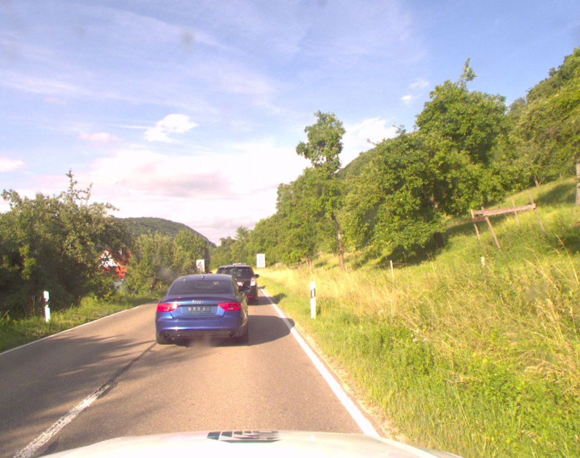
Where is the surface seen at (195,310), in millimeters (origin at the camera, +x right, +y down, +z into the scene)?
(-1755, 1470, 7725)

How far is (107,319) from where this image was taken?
13.1m

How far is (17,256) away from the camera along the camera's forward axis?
1566 centimetres

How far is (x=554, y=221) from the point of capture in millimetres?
19245

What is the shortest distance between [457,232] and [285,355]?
71.8ft

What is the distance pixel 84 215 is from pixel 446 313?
19.2 m

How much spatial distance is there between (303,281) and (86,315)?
1206 centimetres

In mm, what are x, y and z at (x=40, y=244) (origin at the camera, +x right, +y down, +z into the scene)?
(-9369, 545, 15318)

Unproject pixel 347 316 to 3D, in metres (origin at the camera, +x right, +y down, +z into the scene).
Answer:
(1.29, 2.08, 10.54)

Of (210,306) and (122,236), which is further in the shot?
(122,236)

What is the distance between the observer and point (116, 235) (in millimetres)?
24669

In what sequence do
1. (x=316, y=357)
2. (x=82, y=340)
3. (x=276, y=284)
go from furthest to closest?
(x=276, y=284), (x=82, y=340), (x=316, y=357)

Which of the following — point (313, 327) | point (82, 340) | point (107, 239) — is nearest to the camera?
point (82, 340)

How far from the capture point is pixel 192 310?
25.1 ft

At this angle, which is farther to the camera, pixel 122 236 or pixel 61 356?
pixel 122 236

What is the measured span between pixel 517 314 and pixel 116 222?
21886 mm

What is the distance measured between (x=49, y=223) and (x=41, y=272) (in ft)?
23.2

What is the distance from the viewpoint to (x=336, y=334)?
26.9 feet

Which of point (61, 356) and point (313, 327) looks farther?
point (313, 327)

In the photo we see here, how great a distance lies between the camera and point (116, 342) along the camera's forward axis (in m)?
8.53

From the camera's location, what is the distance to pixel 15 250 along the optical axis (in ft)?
47.1

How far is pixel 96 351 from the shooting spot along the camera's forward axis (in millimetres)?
7558

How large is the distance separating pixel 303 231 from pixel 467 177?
2026 cm
